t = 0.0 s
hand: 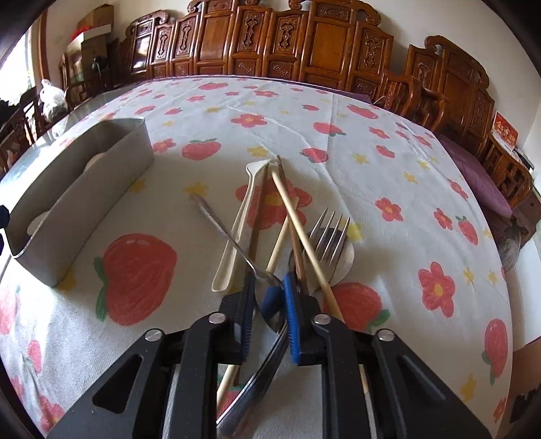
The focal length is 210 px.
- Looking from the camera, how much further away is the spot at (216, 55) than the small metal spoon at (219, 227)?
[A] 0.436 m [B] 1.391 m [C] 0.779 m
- [C]
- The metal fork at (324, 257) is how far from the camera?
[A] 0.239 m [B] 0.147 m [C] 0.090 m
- [B]
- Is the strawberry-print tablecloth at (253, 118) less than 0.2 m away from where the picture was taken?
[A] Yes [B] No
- [B]
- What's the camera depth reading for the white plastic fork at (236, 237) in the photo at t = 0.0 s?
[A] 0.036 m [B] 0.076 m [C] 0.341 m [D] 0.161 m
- [D]
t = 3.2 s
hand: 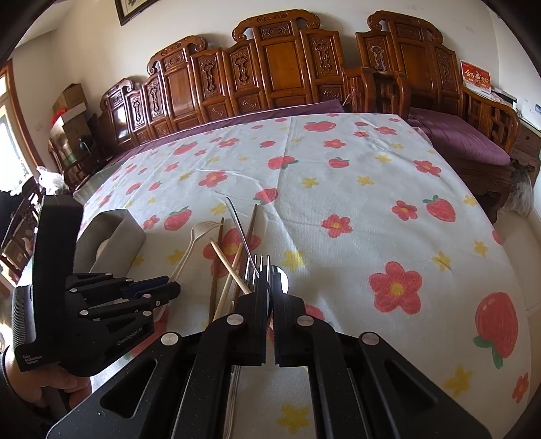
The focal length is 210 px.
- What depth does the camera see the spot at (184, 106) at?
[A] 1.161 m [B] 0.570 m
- [A]
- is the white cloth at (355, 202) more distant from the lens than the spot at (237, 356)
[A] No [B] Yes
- [B]
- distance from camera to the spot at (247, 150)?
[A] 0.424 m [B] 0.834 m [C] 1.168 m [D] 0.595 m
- [A]
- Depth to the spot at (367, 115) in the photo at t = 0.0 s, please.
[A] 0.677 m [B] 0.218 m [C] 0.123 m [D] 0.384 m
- [D]
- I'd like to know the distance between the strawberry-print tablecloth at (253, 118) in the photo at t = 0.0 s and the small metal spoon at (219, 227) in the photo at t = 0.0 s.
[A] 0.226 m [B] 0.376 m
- [A]
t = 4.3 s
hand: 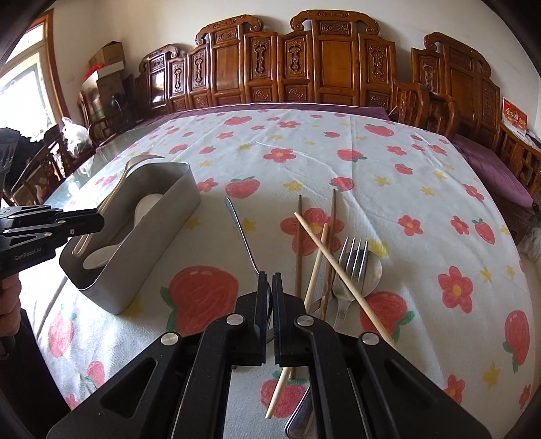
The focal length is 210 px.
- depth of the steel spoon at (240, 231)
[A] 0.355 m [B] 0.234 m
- [B]
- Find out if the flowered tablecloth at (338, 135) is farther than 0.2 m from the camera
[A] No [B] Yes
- [B]
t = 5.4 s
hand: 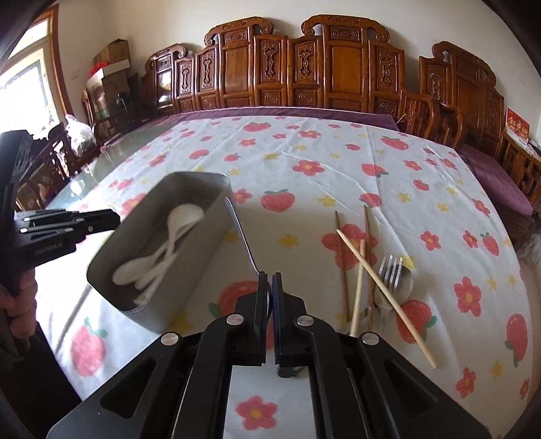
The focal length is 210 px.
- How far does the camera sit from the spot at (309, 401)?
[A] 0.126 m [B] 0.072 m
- [A]
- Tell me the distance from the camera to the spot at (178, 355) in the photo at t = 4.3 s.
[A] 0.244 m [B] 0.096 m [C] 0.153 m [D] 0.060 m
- [D]
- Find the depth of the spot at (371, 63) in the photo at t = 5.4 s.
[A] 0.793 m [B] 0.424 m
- [A]
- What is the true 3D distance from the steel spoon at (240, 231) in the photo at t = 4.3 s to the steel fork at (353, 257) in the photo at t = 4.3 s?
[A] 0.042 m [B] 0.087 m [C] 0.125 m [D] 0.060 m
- [C]
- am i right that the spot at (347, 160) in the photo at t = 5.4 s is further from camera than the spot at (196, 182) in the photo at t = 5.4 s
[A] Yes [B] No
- [A]
